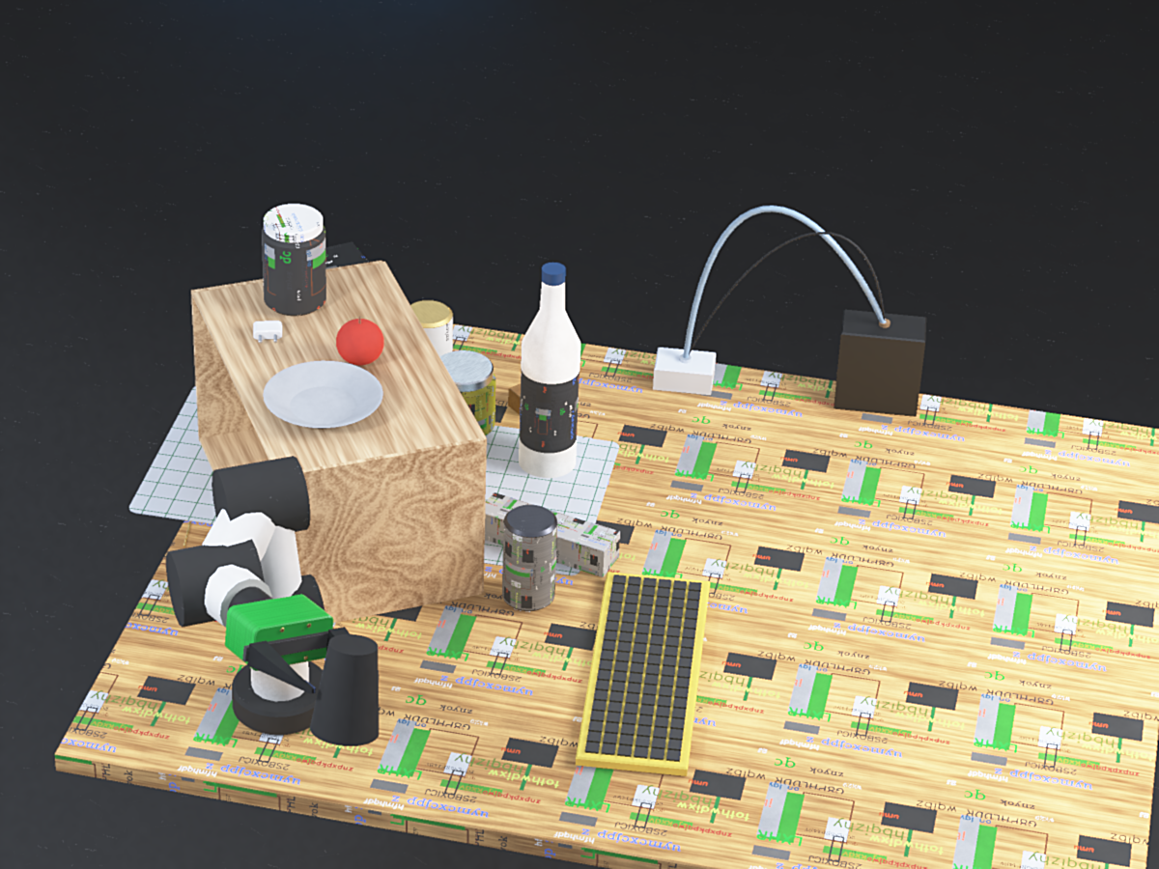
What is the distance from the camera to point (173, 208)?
5.789m

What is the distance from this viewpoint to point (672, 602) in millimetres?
3694

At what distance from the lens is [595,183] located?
592.1cm

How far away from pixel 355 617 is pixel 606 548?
326 millimetres

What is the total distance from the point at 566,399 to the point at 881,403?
1.558ft

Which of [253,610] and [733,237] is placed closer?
[253,610]

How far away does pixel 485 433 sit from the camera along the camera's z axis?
398.8 cm

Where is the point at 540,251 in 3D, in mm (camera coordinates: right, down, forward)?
(-75, -350, 5703)

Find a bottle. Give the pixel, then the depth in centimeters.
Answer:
[550, 384], 384.3 centimeters

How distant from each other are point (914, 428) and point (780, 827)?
32.99 inches

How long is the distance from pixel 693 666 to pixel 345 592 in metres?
0.436

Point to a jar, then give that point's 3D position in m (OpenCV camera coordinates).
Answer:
[294, 260], at (-0.358, -0.219, 3.743)

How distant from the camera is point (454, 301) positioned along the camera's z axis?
554.7 cm

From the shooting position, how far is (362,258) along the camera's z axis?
397.1cm

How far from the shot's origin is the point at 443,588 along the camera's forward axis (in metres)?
3.694

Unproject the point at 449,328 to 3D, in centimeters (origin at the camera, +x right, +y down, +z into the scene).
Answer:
(-17.5, -14.3, 402.4)

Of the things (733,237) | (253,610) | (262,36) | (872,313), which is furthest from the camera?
(262,36)

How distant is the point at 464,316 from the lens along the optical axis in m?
5.507

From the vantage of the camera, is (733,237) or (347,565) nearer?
(347,565)
